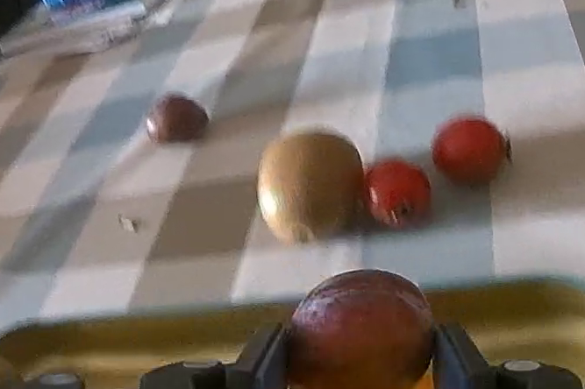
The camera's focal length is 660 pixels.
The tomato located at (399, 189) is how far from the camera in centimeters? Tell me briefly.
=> Estimated at 30cm.
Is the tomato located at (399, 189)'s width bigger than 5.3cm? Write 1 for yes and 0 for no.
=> 0
